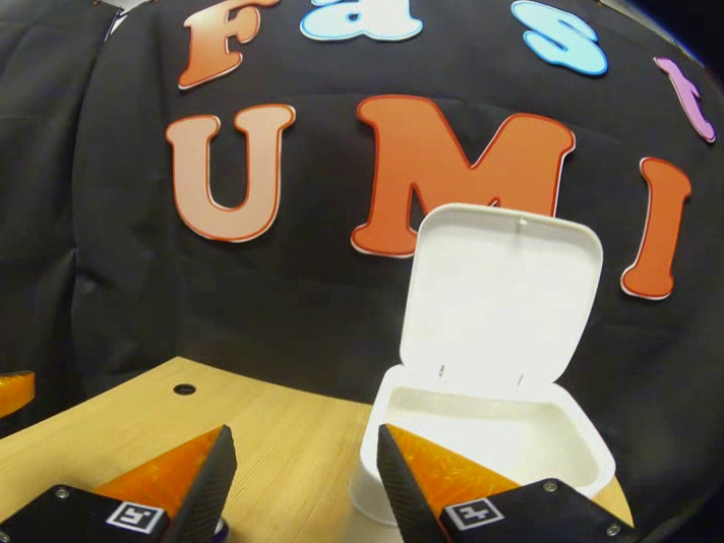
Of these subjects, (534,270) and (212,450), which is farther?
(534,270)

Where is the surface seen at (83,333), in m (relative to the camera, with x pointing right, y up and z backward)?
(-0.655, -0.160, -0.553)

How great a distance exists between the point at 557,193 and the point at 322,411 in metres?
0.644

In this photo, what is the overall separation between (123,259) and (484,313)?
72.3 cm

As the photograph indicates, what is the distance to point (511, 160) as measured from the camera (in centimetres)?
47.2

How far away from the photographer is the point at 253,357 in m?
0.687

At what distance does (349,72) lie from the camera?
49.6cm

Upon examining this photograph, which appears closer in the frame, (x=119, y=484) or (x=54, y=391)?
(x=119, y=484)

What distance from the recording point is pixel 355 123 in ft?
1.716

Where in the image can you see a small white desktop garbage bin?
[491, 425]

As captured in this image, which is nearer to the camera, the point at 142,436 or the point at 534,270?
the point at 534,270

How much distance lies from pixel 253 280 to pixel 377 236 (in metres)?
0.274

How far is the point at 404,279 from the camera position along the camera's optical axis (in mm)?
570

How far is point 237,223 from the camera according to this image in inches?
24.06

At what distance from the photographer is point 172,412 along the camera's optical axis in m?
0.503

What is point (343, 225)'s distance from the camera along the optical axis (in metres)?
0.573

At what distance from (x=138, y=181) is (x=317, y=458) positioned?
754 mm

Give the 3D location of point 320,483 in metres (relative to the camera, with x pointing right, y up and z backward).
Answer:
(-0.046, -0.364, -0.394)
